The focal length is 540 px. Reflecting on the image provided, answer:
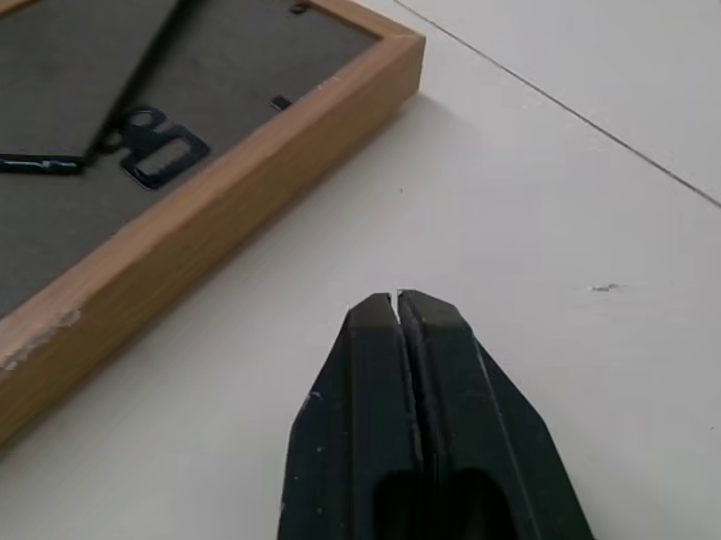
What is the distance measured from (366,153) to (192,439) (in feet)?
0.335

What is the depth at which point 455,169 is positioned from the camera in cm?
17.0

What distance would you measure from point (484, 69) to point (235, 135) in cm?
10.5

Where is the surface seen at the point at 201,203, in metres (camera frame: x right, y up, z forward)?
(-0.039, 0.017, 0.130)

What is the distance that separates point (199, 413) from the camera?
0.410 ft

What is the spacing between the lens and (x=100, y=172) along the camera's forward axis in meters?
0.136

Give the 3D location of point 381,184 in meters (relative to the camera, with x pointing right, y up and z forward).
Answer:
(0.006, 0.027, 0.166)

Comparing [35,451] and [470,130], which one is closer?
[35,451]

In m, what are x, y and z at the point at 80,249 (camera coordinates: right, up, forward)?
(-0.066, 0.005, 0.123)

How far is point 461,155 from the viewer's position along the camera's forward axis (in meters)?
0.174

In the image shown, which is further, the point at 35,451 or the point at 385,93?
the point at 385,93

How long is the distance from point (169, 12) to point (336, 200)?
0.271 feet

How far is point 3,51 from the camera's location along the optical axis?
164mm

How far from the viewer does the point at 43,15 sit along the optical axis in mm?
172

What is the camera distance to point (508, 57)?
0.204m

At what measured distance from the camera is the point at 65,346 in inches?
4.56

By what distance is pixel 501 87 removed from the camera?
19.4 cm

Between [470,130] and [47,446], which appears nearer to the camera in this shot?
[47,446]

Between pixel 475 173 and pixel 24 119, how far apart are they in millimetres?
134

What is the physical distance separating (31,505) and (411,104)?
16.0 cm

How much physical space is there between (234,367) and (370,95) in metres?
0.092
